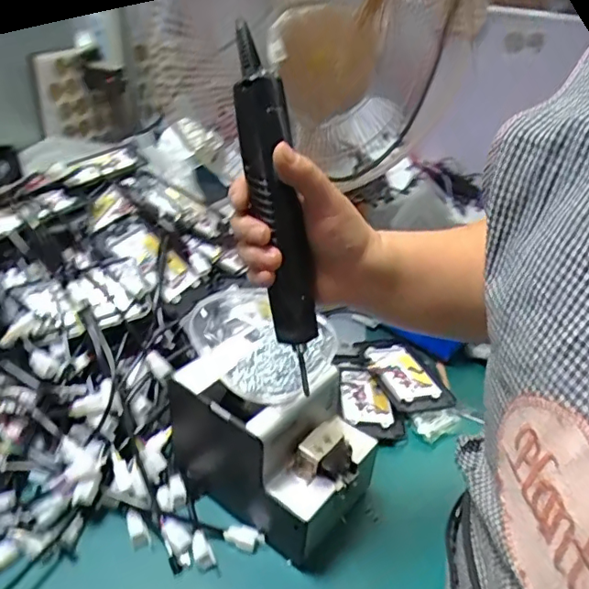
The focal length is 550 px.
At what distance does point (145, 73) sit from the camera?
1.167 meters

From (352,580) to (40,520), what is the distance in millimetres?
317

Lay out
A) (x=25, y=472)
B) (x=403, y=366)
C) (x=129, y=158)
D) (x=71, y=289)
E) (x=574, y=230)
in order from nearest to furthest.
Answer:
1. (x=574, y=230)
2. (x=25, y=472)
3. (x=71, y=289)
4. (x=403, y=366)
5. (x=129, y=158)

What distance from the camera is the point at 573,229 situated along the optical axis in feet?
0.934

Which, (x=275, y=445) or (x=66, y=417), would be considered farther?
(x=66, y=417)

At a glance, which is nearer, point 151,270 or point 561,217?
point 561,217

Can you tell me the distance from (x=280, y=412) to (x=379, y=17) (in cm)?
48.9

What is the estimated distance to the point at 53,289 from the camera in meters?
0.660

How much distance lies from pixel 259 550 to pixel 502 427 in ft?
1.059

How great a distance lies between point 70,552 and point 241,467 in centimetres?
18.3

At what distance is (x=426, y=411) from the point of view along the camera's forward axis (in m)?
0.700

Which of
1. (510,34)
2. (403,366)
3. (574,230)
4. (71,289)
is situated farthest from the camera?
(510,34)

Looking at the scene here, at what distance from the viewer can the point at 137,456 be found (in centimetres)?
59.7

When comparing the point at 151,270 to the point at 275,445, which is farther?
the point at 151,270

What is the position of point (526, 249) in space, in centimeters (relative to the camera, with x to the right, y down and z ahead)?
(13.2, -2.5, 31.5)

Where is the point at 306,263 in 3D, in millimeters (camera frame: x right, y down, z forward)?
(9, -23, 412)

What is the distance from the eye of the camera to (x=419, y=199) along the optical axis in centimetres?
100.2

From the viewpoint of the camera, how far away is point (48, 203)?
74.5 centimetres

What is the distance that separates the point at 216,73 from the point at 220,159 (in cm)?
14.9

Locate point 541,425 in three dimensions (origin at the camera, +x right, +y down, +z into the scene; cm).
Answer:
(12.7, 6.7, 28.3)

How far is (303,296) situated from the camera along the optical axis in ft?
1.331

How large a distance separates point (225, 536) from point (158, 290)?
308 millimetres

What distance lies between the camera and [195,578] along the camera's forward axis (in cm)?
52.9
